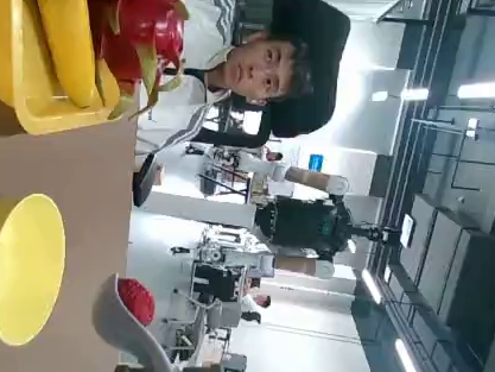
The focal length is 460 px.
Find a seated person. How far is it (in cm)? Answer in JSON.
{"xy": [256, 62], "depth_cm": 117.4}
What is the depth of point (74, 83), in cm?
42.4
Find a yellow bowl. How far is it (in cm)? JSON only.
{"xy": [4, 266], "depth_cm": 38.6}
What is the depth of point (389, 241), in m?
2.21
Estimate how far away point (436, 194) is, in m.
6.17
